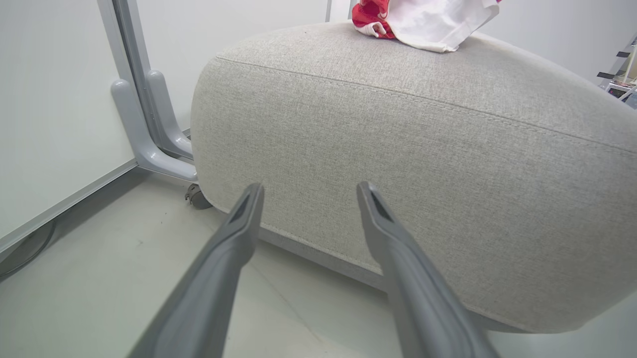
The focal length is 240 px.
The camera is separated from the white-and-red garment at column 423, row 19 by 27.6 cm.
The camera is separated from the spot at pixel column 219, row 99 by 28.9 cm.
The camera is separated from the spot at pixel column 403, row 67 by 24.3 cm.
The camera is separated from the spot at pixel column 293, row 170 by 27.9 cm.
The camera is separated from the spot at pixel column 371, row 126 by 23.1 cm.
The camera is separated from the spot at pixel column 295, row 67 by 26.1 cm.
